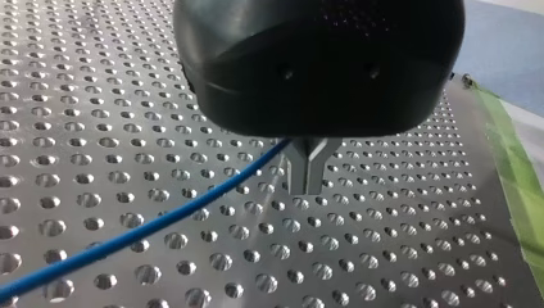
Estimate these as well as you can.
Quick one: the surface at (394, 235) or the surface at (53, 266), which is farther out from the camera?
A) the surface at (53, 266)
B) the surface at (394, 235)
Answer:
B) the surface at (394, 235)
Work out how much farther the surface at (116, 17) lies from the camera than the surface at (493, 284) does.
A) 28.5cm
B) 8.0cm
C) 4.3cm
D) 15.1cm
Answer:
D) 15.1cm
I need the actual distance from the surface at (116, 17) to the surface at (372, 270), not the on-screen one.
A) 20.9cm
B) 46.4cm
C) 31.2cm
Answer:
C) 31.2cm
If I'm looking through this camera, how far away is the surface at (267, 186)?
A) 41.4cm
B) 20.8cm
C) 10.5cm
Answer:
B) 20.8cm
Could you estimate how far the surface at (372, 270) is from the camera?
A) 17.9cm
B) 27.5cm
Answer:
A) 17.9cm
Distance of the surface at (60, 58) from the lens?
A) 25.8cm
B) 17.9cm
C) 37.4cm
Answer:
A) 25.8cm
